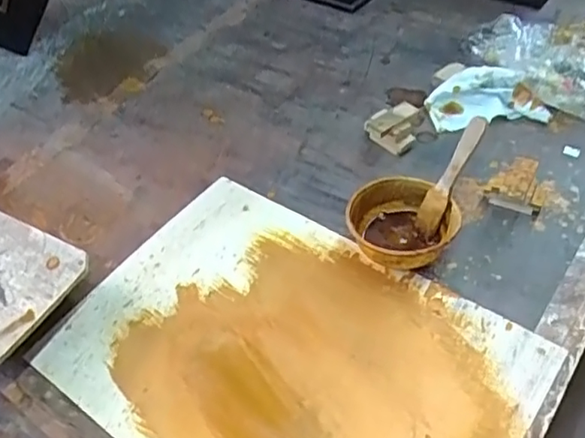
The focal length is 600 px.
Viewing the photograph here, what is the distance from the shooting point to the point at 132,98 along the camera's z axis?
902mm

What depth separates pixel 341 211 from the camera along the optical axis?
2.305 ft

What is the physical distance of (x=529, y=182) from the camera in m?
0.65

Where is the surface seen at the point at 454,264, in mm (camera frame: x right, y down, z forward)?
(171, 48, 638)

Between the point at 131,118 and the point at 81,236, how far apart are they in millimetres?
220

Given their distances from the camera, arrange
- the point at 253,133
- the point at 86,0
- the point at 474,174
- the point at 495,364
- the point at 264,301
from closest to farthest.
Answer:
the point at 495,364 → the point at 264,301 → the point at 474,174 → the point at 253,133 → the point at 86,0

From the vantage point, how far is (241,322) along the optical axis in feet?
2.03

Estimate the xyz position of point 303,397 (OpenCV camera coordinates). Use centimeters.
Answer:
(1.0, 16.4, 55.6)

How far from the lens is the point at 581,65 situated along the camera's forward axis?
0.73m

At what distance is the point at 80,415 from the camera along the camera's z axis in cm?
57.3

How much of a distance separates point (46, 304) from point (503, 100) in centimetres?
58.5

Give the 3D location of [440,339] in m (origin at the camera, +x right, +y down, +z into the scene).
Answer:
(0.144, 0.117, 0.588)

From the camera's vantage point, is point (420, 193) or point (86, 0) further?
point (86, 0)

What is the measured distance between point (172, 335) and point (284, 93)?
402mm

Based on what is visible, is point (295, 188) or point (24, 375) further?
point (295, 188)

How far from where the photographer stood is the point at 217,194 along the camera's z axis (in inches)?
29.54

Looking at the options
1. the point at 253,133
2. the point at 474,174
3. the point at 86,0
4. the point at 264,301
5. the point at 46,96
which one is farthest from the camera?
the point at 86,0

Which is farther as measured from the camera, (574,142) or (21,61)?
(21,61)

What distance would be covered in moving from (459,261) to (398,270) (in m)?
0.07

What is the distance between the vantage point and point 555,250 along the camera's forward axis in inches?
25.14

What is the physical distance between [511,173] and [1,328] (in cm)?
54.3

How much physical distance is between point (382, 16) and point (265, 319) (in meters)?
0.57

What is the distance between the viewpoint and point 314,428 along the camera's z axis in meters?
0.54
